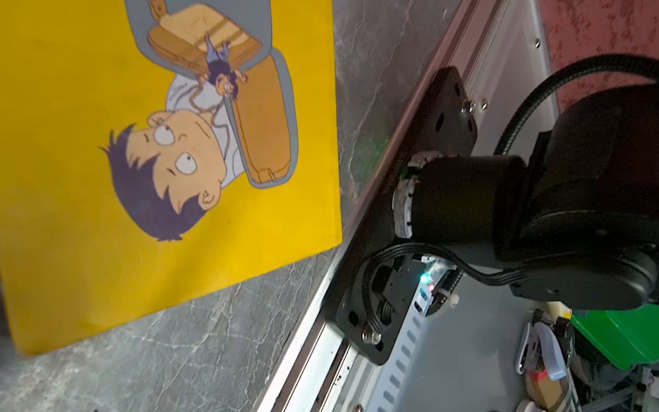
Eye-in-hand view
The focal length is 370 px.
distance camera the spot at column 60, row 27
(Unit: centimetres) Its depth is about 9.7 cm.
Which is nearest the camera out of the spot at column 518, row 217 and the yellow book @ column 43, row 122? The yellow book @ column 43, row 122, I think.
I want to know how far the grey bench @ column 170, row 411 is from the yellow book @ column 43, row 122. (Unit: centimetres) ~11.3 cm
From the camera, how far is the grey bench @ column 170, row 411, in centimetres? Roughly 14.6 cm from the viewpoint.
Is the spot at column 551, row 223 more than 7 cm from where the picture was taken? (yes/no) yes
